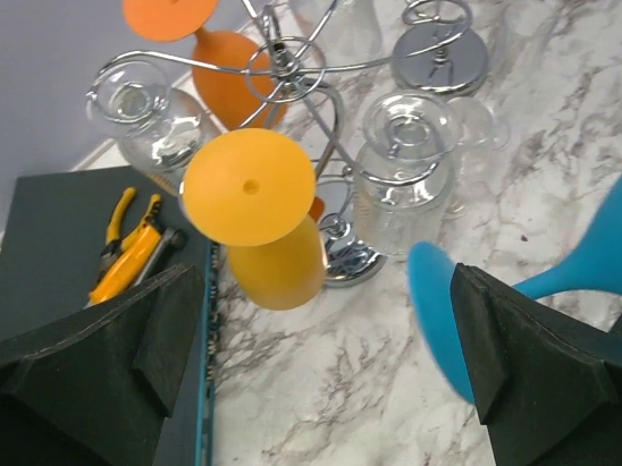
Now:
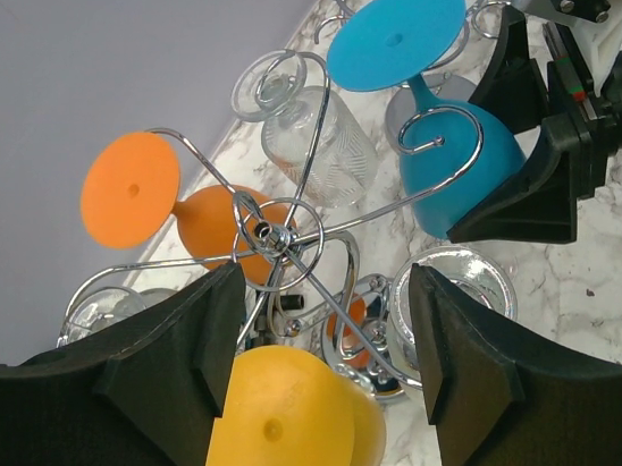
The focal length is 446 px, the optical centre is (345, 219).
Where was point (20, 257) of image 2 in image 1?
[28, 71]
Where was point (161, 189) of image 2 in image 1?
[198, 6]
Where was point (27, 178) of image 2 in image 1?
out of view
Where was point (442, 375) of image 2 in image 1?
on the gripper
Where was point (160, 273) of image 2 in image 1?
hidden
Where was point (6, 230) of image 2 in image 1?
[21, 39]
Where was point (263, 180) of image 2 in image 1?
hidden
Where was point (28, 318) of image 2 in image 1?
[21, 132]
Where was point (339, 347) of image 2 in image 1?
hidden
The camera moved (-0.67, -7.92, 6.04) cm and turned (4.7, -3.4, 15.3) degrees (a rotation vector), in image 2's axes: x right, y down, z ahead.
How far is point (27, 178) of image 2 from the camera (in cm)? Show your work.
In image 1: out of view, so can't triangulate
Estimated depth ≈ 50.3 cm
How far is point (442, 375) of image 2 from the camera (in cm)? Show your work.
In image 1: it moves with the camera, so can't triangulate
Estimated depth ≈ 10.6 cm
